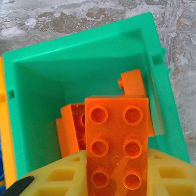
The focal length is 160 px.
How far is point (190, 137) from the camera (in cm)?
17.0
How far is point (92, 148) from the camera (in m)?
0.074
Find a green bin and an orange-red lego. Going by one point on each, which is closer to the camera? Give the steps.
Green bin: pixel (44, 73), depth: about 15.2 cm
Orange-red lego: pixel (115, 139), depth: about 7.4 cm
Comparison: 7.4 < 15.2
Closer: orange-red lego
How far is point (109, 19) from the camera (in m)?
0.197
